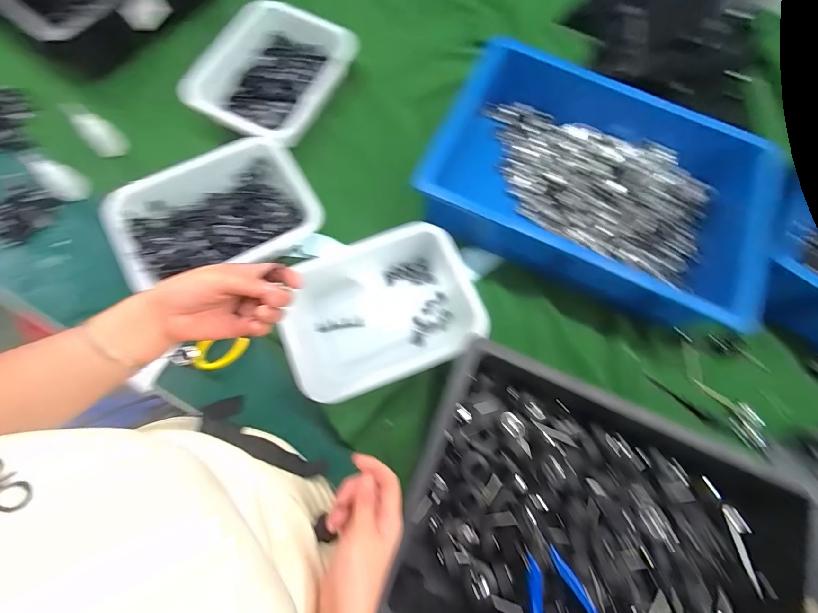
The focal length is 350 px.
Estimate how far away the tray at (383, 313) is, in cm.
49.8
